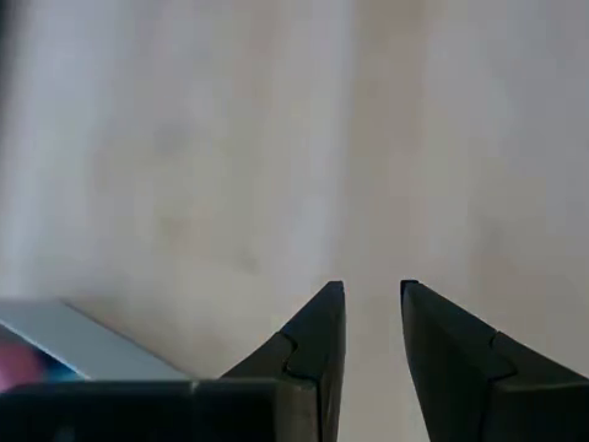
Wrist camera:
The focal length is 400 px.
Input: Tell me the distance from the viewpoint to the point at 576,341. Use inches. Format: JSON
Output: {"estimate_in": 7}
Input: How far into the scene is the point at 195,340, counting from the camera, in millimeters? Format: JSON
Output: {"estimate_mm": 252}
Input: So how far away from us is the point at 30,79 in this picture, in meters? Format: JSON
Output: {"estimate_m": 0.35}
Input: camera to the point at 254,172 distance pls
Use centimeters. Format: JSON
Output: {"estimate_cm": 25}
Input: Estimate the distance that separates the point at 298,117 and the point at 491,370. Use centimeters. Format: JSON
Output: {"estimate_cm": 21}
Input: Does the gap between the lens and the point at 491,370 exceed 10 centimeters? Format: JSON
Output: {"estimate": false}
